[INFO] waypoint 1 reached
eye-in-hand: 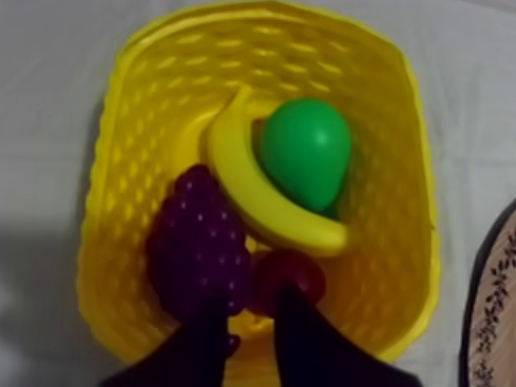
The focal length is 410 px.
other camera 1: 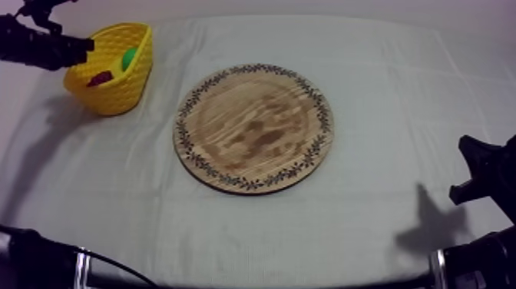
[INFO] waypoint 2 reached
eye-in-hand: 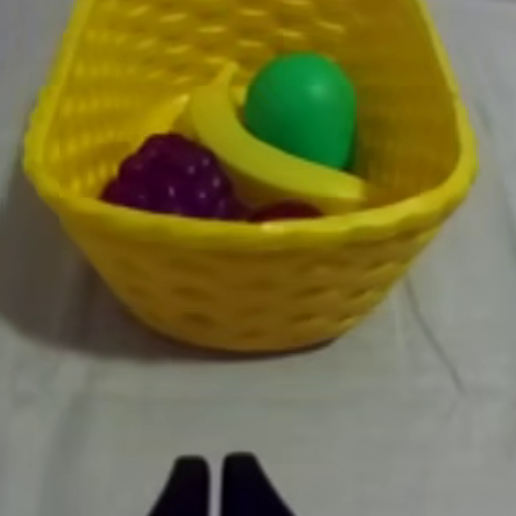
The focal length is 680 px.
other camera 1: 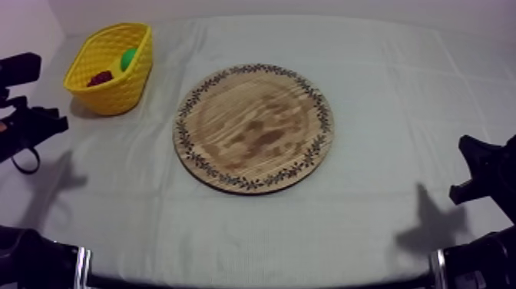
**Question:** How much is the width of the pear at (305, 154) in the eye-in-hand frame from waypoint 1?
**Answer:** I'd say 6.8 cm.

